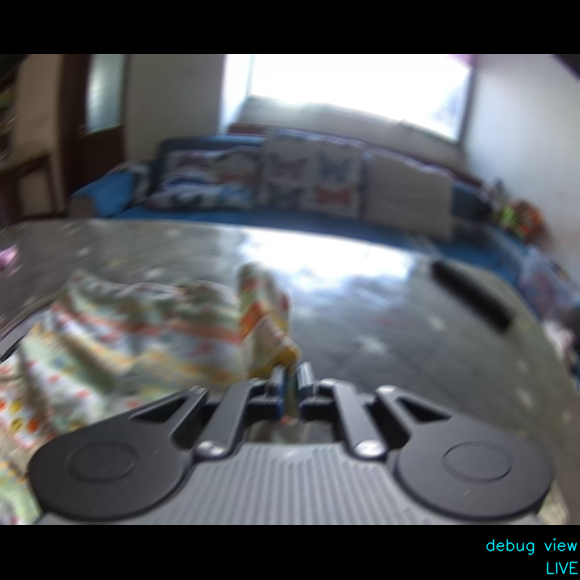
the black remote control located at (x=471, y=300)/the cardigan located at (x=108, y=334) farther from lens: black remote control
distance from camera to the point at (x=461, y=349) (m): 0.24
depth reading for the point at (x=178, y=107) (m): 1.36
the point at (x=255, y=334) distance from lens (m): 0.14
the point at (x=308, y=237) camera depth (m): 0.40
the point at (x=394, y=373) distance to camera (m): 0.21
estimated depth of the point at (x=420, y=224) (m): 1.45
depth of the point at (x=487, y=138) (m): 1.50
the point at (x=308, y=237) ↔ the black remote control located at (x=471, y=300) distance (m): 0.27
